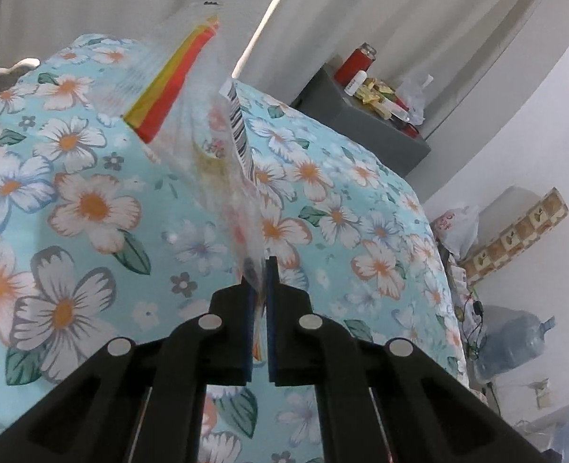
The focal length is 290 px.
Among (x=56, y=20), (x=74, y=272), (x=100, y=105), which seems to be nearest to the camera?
(x=74, y=272)

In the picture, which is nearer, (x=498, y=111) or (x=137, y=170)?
(x=137, y=170)

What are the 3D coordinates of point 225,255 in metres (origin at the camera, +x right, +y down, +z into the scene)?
(-0.043, 0.018, 0.212)

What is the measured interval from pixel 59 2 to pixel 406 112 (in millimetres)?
1427

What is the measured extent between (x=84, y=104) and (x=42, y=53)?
1027 millimetres

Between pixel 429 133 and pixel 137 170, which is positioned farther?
pixel 429 133

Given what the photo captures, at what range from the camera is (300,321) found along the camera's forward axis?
0.082 metres

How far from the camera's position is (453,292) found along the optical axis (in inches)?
49.06

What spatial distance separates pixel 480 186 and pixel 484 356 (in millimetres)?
884

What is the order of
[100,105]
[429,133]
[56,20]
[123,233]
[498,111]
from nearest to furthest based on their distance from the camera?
[123,233]
[100,105]
[56,20]
[498,111]
[429,133]

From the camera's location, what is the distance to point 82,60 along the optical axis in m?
0.230

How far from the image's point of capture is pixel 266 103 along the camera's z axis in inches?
14.98

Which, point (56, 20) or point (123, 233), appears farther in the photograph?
point (56, 20)

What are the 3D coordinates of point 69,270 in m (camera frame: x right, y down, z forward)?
(-0.126, 0.028, 0.137)

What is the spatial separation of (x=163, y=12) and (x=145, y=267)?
95.2 cm

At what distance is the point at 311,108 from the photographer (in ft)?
3.349

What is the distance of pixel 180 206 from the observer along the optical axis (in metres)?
0.210

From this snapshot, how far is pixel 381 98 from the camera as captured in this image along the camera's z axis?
39.55 inches

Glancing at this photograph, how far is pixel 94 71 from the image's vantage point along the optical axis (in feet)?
0.758

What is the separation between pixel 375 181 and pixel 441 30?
1.077m

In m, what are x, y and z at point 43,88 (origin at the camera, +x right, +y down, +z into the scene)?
(-0.233, -0.131, 0.182)

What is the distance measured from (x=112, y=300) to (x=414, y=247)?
37.6 cm

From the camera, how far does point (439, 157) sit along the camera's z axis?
48.23 inches
